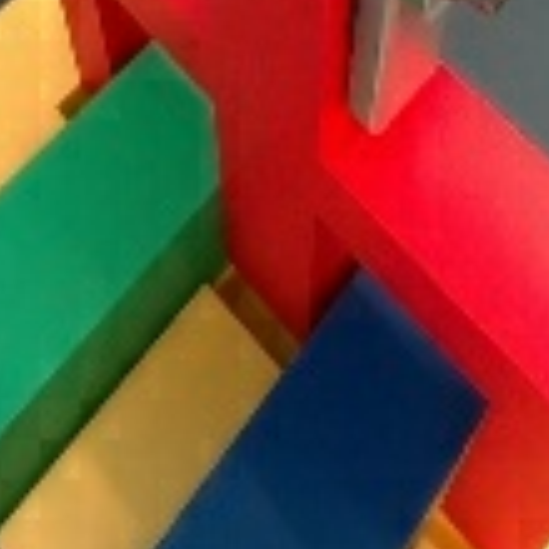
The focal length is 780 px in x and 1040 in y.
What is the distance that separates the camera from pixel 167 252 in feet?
0.605

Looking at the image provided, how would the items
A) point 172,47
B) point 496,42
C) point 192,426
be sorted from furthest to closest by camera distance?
point 496,42, point 192,426, point 172,47

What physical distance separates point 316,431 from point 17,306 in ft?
0.227

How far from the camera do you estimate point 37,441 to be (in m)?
0.181

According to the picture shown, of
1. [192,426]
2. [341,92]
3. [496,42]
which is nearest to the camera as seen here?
[341,92]

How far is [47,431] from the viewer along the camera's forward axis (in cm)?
18.3

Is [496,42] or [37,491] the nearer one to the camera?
[37,491]

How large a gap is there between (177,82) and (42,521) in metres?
0.086

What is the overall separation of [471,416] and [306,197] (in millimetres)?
50

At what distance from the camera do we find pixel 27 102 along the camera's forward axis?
22.8 cm

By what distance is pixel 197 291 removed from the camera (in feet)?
0.694

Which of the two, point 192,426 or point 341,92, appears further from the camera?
point 192,426

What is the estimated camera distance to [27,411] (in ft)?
0.553

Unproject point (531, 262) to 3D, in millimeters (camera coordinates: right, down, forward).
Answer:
(45, -2, 139)

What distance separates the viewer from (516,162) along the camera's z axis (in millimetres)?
147

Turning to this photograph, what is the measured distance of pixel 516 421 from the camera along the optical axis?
5.66 inches

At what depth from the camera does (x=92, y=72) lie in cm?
22.4

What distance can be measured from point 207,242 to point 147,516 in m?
0.052

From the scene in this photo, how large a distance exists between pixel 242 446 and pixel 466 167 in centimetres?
6.2

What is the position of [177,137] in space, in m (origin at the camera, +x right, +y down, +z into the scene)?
(-0.024, -0.026, 0.193)

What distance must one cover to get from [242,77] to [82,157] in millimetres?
55

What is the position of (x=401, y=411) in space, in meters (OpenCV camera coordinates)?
(0.027, 0.022, 0.169)

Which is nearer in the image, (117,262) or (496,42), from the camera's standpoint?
(117,262)
